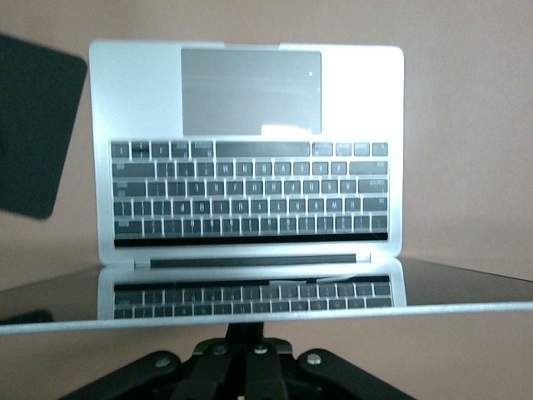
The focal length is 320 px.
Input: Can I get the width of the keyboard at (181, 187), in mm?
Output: 91 millimetres
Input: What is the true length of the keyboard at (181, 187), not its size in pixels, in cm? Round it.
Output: 27 centimetres
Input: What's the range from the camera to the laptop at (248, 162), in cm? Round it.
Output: 31 centimetres
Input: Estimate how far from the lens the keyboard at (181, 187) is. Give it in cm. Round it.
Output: 31 centimetres
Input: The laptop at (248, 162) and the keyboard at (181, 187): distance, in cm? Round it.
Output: 7 centimetres
